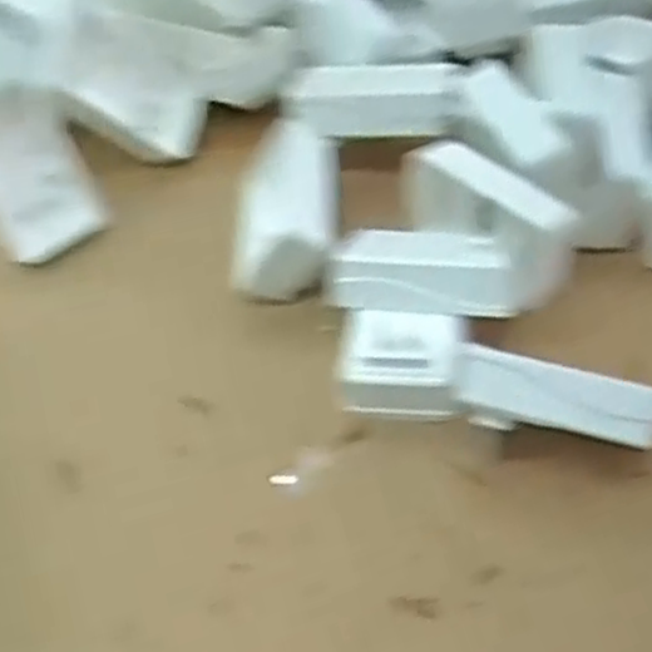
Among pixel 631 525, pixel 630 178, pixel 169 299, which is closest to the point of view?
pixel 631 525

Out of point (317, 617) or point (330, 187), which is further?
point (330, 187)

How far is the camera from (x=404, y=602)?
1.305 ft

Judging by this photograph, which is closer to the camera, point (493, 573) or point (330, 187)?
point (493, 573)

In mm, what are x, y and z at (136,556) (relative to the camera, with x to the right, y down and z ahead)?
(-83, 101, 423)

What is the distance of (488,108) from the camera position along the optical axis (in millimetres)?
532

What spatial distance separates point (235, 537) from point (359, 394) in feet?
0.285

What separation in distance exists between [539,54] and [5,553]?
0.383 m

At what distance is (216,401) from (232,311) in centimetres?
6.3

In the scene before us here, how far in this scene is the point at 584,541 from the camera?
395 mm

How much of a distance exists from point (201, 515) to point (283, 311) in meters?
0.129

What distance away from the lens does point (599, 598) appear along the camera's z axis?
0.378 metres

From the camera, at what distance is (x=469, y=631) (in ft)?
1.255

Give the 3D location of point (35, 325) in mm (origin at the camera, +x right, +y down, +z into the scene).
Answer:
(-157, 0, 535)

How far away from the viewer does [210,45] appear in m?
0.618

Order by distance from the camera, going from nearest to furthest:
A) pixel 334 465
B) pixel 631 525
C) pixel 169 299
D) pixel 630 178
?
pixel 631 525 → pixel 334 465 → pixel 630 178 → pixel 169 299

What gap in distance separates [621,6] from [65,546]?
48.9 cm

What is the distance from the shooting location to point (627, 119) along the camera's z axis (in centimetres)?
50.7

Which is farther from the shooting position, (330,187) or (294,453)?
(330,187)

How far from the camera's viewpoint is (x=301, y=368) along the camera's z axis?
48.4 centimetres

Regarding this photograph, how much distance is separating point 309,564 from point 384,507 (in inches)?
1.69

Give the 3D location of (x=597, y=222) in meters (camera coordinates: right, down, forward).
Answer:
(0.141, -0.054, 0.507)

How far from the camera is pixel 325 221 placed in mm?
509
